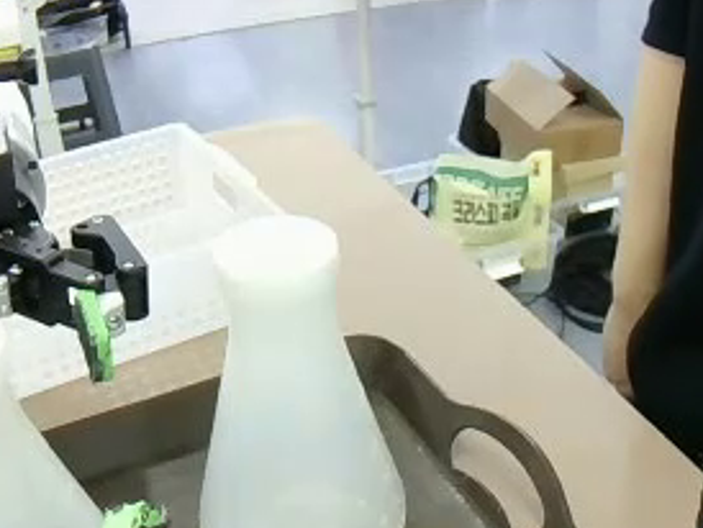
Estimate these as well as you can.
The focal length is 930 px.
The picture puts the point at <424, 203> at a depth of 227.2cm.
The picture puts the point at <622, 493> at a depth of 47.6cm.
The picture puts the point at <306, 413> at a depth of 38.2cm.
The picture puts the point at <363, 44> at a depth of 206.2cm.
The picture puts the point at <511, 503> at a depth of 47.2cm.
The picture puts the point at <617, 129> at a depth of 208.4cm.
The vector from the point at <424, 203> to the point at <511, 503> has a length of 182.4cm.
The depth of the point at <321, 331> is 36.8cm.
